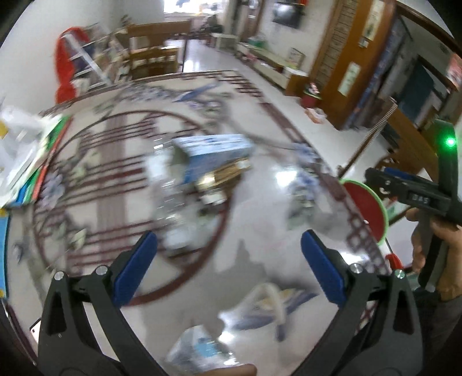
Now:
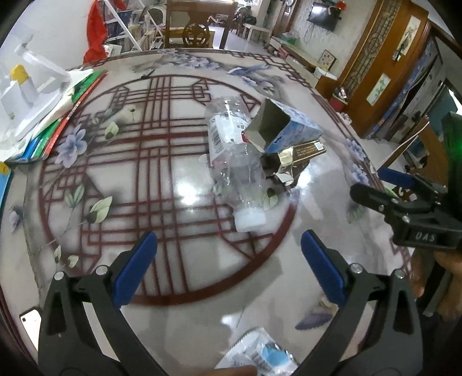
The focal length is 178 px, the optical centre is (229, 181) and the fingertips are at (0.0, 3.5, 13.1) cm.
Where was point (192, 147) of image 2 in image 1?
[140, 182]
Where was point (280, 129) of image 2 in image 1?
[188, 164]
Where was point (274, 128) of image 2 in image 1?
[186, 163]
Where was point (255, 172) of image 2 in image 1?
[188, 197]
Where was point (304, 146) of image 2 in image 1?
[225, 168]
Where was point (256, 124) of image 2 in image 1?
[174, 160]
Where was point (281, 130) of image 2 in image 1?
[189, 165]
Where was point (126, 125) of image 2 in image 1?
[90, 169]
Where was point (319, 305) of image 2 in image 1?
[255, 309]
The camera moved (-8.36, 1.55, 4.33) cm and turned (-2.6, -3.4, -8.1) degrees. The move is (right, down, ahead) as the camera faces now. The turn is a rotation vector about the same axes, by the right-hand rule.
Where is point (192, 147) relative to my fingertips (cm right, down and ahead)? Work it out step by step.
In image 1: (140, 182)
Lens distortion: too large to triangulate
Depth ≈ 24.0 cm
Right of the camera ≈ -5.1 cm
Down from the camera ≈ -4.7 cm
Offset = (right, down, depth) − fingertips = (-5.1, -4.7, 24.0) − (0.0, 3.5, 13.1) = (-5.1, -8.2, 10.9) cm
Would the fingertips close on that exact spot? no
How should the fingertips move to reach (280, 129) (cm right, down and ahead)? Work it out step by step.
In image 1: (188, 164)
Lens distortion: small
Corrected for the turn = (188, 164) rotated by (2.6, 3.4, 8.1) degrees = (202, 151)
Shift in x = 202 − 280 = -78 px
Pixels from centre = 202 − 229 = -27 px
Depth = (focal length × move right − pixels from centre × move ahead) / shift = (178 × (-8.36) − (-27) × 4.33) / (-78) = (-1488.08 − (-116.91)) / (-78) = -1371.17 / (-78) = 17.6 cm
Right of the camera ≈ 5.4 cm
Down from the camera ≈ -5.5 cm
Offset = (right, down, depth) − fingertips = (5.4, -5.5, 17.6) − (0.0, 3.5, 13.1) = (5.4, -9.0, 4.5) cm
Would the fingertips close on that exact spot? no
